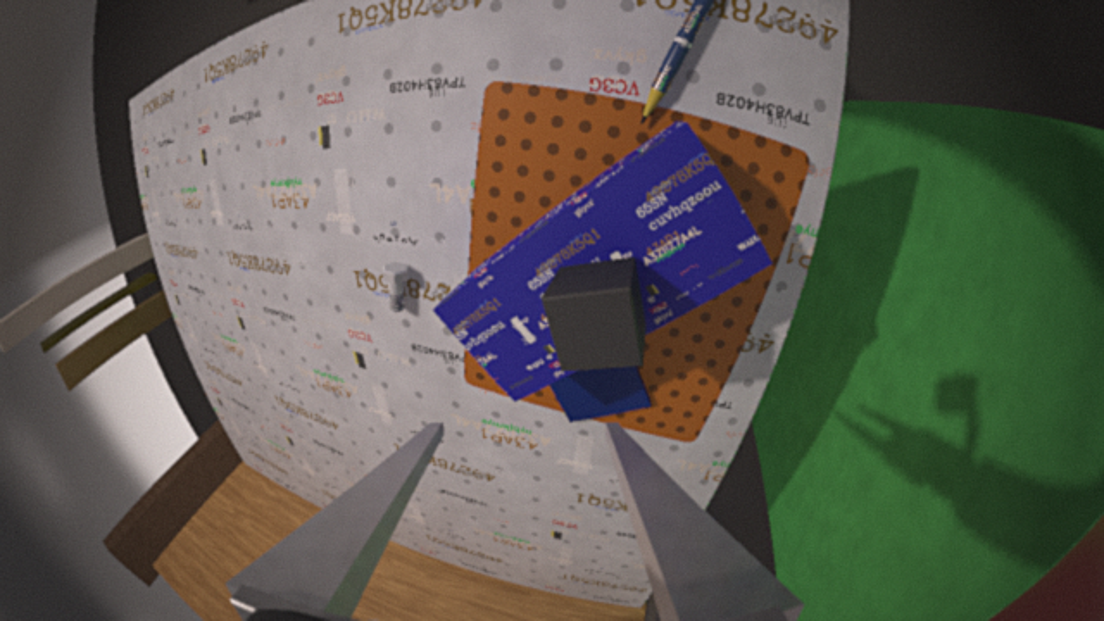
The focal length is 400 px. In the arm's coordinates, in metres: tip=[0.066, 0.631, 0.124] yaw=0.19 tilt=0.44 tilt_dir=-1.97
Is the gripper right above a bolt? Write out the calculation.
Bolt: pixel (395, 283)
Spot straight below the gripper: (560, 342)
Offset right in the image ≈ -0.191 m
Offset up in the image ≈ -0.033 m (as if seen from straight overhead; perspective puts the point's pixel above the landing spot)
Image right, in the arm's axes = (cos(yaw), sin(yaw)) = (cos(0.19), sin(0.19)) = (0.982, 0.189)
Image up, in the arm's axes = (-sin(yaw), cos(yaw)) = (-0.189, 0.982)
Move = offset right × image right + offset up × image up = -0.191 × (0.982, 0.189) + (-0.033) × (-0.189, 0.982) = (-0.181, -0.069) m
Goal = tip + move = (0.066, 0.631) + (-0.181, -0.069) = (-0.115, 0.562) m
Length of the move = √((-0.181)² + (-0.069)²) = 0.194 m
Lined up (within 0.02 m)? 0.194 ≥ 0.02, so no
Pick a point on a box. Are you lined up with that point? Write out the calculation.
Box: pixel (609, 221)
Spot straight below the gripper: (560, 342)
Offset right in the image ≈ 0.019 m
Offset up in the image ≈ 0.057 m
Image right, in the arm's axes = (cos(yaw), sin(yaw)) = (cos(0.19), sin(0.19)) = (0.982, 0.189)
Image up, in the arm's axes = (-sin(yaw), cos(yaw)) = (-0.189, 0.982)
Move = offset right × image right + offset up × image up = 0.019 × (0.982, 0.189) + 0.057 × (-0.189, 0.982) = (0.008, 0.060) m
Goal = tip + move = (0.066, 0.631) + (0.008, 0.060) = (0.074, 0.691) m
Length of the move = √(0.008² + 0.060²) = 0.061 m
Lined up (within 0.02 m)? 0.061 ≥ 0.02, so no
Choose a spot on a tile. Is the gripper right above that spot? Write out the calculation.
Tile: pixel (601, 392)
Spot straight below the gripper: (560, 342)
Offset right in the image ≈ 0.015 m
Offset up in the image ≈ -0.133 m
Image right, in the arm's axes = (cos(yaw), sin(yaw)) = (cos(0.19), sin(0.19)) = (0.982, 0.189)
Image up, in the arm's axes = (-sin(yaw), cos(yaw)) = (-0.189, 0.982)
Move = offset right × image right + offset up × image up = 0.015 × (0.982, 0.189) + (-0.133) × (-0.189, 0.982) = (0.040, -0.128) m
Goal = tip + move = (0.066, 0.631) + (0.040, -0.128) = (0.106, 0.503) m
Length of the move = √(0.040² + (-0.128)²) = 0.134 m
Lined up (within 0.02 m)? 0.134 ≥ 0.02, so no
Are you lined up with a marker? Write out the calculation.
Marker: pixel (677, 54)
Spot straight below the gripper: (560, 342)
Offset right in the image ≈ 0.057 m
Offset up in the image ≈ 0.168 m
Image right, in the arm's axes = (cos(yaw), sin(yaw)) = (cos(0.19), sin(0.19)) = (0.982, 0.189)
Image up, in the arm's axes = (-sin(yaw), cos(yaw)) = (-0.189, 0.982)
Move = offset right × image right + offset up × image up = 0.057 × (0.982, 0.189) + 0.168 × (-0.189, 0.982) = (0.024, 0.176) m
Goal = tip + move = (0.066, 0.631) + (0.024, 0.176) = (0.090, 0.807) m
Length of the move = √(0.024² + 0.176²) = 0.178 m
Lined up (within 0.02 m)? 0.178 ≥ 0.02, so no
